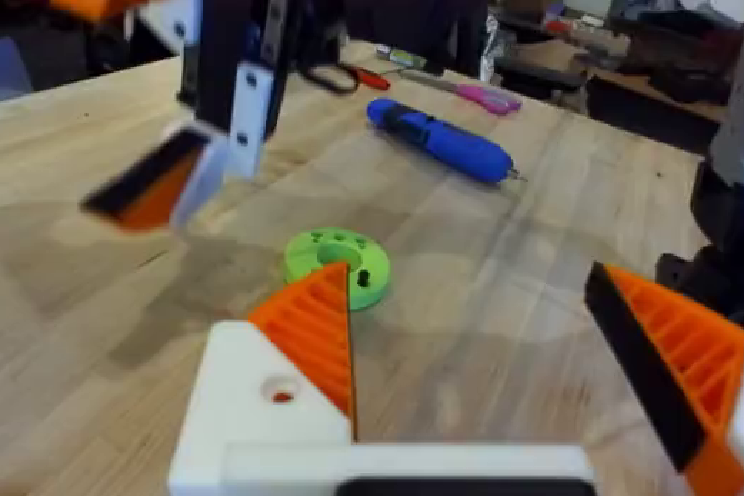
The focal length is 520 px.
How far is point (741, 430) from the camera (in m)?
0.10
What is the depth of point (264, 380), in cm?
16.5
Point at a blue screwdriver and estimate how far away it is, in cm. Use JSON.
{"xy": [470, 153], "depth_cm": 61.0}
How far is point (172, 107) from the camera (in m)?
0.64
